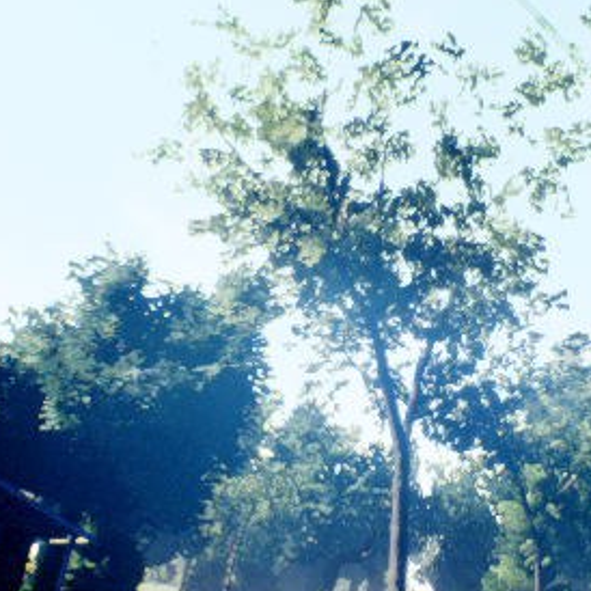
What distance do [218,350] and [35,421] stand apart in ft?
36.3

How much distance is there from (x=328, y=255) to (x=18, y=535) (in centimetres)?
1725

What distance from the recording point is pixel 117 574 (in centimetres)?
5179

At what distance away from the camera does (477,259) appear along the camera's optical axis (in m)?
20.4

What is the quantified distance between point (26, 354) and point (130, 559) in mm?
17100

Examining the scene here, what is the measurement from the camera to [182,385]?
41.1 m

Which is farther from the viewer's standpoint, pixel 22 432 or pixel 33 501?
pixel 22 432

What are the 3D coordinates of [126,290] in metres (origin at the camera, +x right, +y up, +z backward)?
(-10.24, 0.08, -46.77)

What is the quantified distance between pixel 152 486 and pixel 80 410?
262 inches

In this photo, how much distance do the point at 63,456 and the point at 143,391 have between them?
7905 mm

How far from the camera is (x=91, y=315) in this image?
46881 mm

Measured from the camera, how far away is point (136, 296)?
45621 millimetres

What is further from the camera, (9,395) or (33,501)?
(9,395)

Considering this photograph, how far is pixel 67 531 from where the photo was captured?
26165mm

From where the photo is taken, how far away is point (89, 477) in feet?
137

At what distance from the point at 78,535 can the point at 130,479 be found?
22061mm

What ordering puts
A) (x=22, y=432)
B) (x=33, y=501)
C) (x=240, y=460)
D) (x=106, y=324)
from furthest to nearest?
(x=240, y=460) > (x=106, y=324) > (x=22, y=432) > (x=33, y=501)

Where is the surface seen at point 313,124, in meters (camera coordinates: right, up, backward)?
(0.78, 5.39, -22.79)

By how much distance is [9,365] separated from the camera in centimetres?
4473

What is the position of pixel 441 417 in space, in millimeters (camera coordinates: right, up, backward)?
(5820, -4887, -26340)

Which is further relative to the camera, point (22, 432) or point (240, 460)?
point (240, 460)

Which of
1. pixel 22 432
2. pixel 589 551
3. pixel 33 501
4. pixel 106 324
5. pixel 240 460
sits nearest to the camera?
pixel 33 501

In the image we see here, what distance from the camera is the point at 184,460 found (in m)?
40.7
